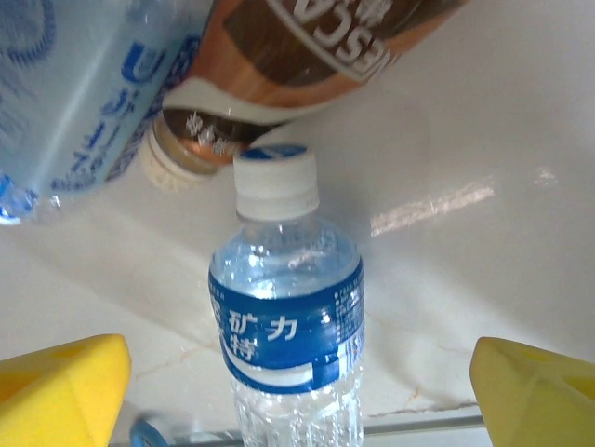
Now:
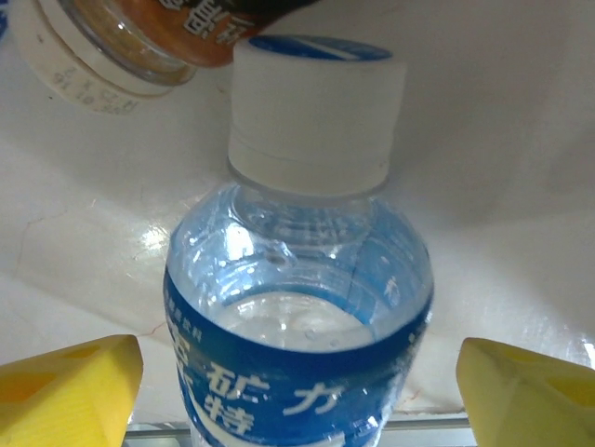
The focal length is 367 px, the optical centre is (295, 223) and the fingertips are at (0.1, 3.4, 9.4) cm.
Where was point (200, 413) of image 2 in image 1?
[229, 353]
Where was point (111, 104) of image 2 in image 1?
[181, 189]
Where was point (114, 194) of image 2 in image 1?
[183, 242]
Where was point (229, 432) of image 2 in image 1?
[244, 360]
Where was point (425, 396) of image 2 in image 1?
[424, 392]
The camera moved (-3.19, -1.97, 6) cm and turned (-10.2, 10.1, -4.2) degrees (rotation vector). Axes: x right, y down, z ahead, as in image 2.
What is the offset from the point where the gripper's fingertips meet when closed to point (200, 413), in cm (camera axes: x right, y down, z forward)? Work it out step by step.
In image 1: (229, 353)
Lens distortion: small
With the camera's turn undone = (229, 353) rotated by (10.2, -10.1, 4.2) degrees = (157, 280)
Parallax in y = 280 − 413 = -133 px
Pixels from centre = 280 − 223 = 57 px
Depth = (focal length × move down − pixels from centre × move ahead) ÷ parallax = (367 × (-1.97) − 57 × 6) ÷ (-133) = (-722.99 − 342) ÷ (-133) = -1064.99 ÷ (-133) = 8.0 cm
Right of the camera = (x − centre x) × depth ÷ focal length = (200 − 295) × 8.0 ÷ 367 = -2.1 cm
Down from the camera = (y − centre y) × depth ÷ focal length = (413 − 223) × 8.0 ÷ 367 = 4.1 cm
Offset = (right, down, depth) − fingertips = (-2.1, 4.1, 8.0) − (0.1, 3.4, 9.4) = (-2.2, 0.7, -1.4) cm
Would the fingertips close on that exact spot? maybe
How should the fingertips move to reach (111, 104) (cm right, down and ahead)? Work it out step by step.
In image 1: (181, 189)
Lens distortion: small
With the camera's turn undone = (181, 189) rotated by (10.2, -10.1, 4.2) degrees = (105, 104)
Parallax in x = 105 − 111 = -6 px, too small to triangulate
Estimated depth ≈ 7.4 cm
Right of the camera = (x − centre x) × depth ÷ focal length = (111 − 295) × 7.4 ÷ 367 = -3.7 cm
Down from the camera = (y − centre y) × depth ÷ focal length = (104 − 223) × 7.4 ÷ 367 = -2.4 cm
Offset = (right, down, depth) − fingertips = (-3.7, -2.4, 7.4) − (0.1, 3.4, 9.4) = (-3.8, -5.8, -2.0) cm
Would the fingertips close on that exact spot? no
